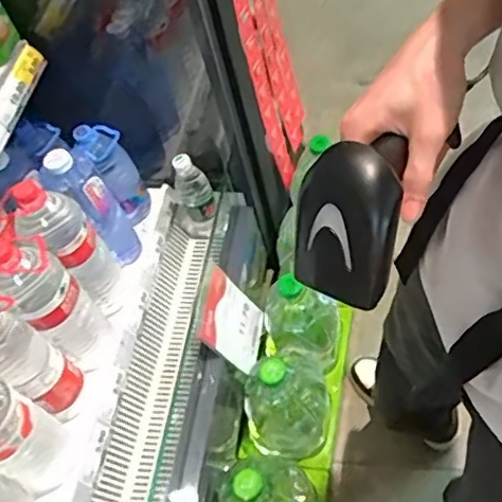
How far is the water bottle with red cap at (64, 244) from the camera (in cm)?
99.2
